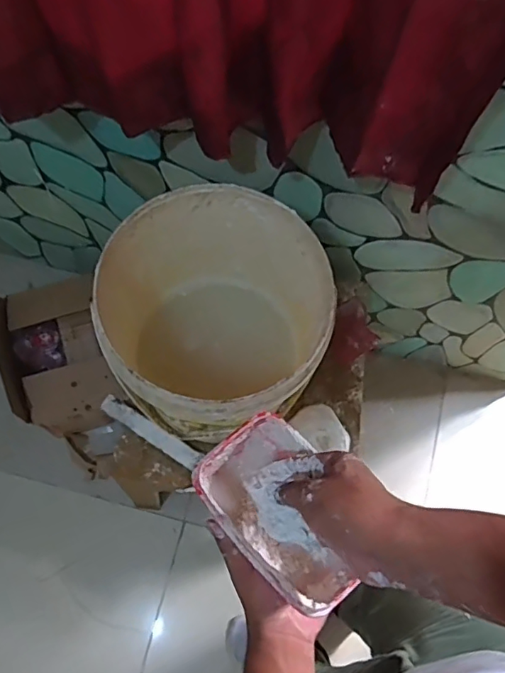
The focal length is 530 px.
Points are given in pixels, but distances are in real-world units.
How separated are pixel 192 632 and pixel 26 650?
1.394ft

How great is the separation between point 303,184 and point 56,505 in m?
1.007

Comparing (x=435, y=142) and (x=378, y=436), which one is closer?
(x=435, y=142)

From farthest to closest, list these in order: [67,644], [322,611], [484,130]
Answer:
[67,644] → [484,130] → [322,611]

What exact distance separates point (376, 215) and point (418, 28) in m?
0.471

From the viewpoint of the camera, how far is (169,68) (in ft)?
2.242

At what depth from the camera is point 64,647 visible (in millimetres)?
1248

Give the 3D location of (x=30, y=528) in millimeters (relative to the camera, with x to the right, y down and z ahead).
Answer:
(-586, 507, 1334)

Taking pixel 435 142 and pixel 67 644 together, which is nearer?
pixel 435 142

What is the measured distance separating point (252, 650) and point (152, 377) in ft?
1.828

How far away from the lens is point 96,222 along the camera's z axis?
4.166 feet

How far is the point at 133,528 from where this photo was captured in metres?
1.326

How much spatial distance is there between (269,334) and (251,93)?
1.217ft

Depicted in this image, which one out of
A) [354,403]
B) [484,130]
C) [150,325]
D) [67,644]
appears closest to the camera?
[484,130]

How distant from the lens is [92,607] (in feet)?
4.184

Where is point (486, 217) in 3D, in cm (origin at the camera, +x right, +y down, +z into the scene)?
(38.6, -19.2, 92.7)

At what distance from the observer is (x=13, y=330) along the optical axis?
133.2 centimetres

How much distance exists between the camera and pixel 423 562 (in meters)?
0.306

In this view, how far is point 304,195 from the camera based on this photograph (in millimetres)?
1003

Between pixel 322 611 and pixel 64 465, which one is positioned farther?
pixel 64 465

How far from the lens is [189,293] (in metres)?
0.912

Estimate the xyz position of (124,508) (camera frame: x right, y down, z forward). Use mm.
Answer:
(-336, 453, 1342)

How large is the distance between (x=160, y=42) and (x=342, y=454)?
1.702 feet
